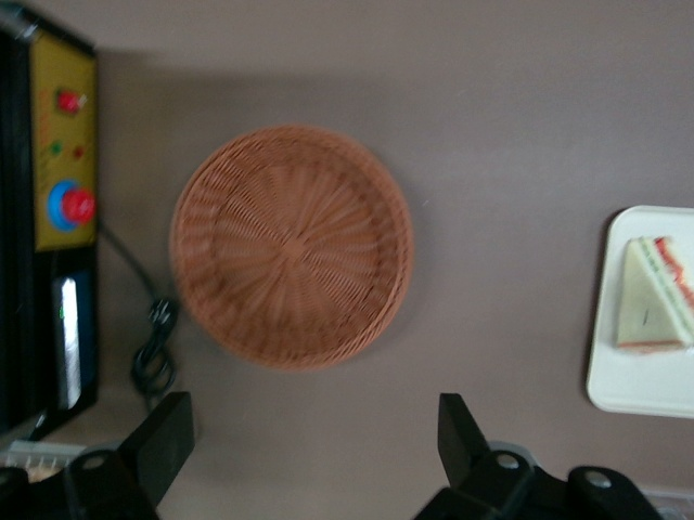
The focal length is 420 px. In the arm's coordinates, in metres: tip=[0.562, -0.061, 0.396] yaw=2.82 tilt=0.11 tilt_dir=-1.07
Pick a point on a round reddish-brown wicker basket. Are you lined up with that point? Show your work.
Round reddish-brown wicker basket: at (290, 248)
Where the gripper would land: (362, 277)
Offset right in the picture ≈ -0.093 m
Offset up in the picture ≈ 0.040 m
Picture right, in the arm's axes = (cos(yaw), sin(yaw)) = (cos(2.82), sin(2.82)) = (-0.949, 0.316)
Picture up, in the arm's axes = (-sin(yaw), cos(yaw)) = (-0.316, -0.949)
Move = offset right · picture right + offset up · picture up = -0.093 · (-0.949, 0.316) + 0.040 · (-0.316, -0.949) = (0.076, -0.067) m
Goal = tip + move = (0.562, -0.061) + (0.076, -0.067) = (0.638, -0.128) m
Distance to move = √(0.076² + (-0.067)²) = 0.101 m
Lined up (within 0.02 m)? 0.101 ≥ 0.02, so no
